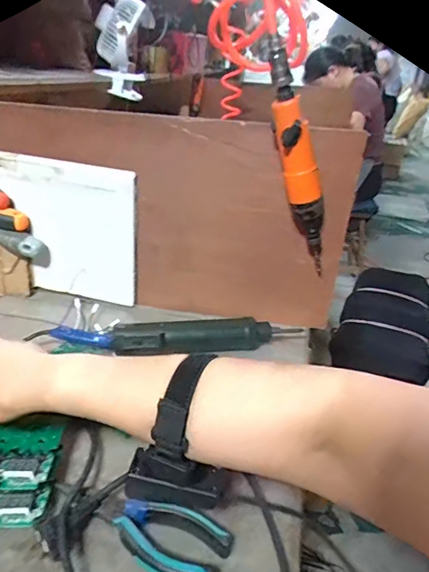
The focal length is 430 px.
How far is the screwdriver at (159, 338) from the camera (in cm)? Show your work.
Edges: (61, 340), (302, 330)
Actual size across the line of sight ≈ 30.6 cm
Size in the image = √((302 − 61)² + (340 − 330)²) = 241 px
Distance from the camera = focal length × actual size ÷ size in the image = 430 × 30.6 ÷ 241 = 54.6 cm
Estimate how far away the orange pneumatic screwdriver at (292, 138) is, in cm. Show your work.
Edges: (269, 34), (321, 270)
Actual size across the line of sight ≈ 27.6 cm
Size in the image = √((321 − 269)² + (270 − 34)²) = 242 px
Distance from the camera = focal length × actual size ÷ size in the image = 430 × 27.6 ÷ 242 = 49.0 cm
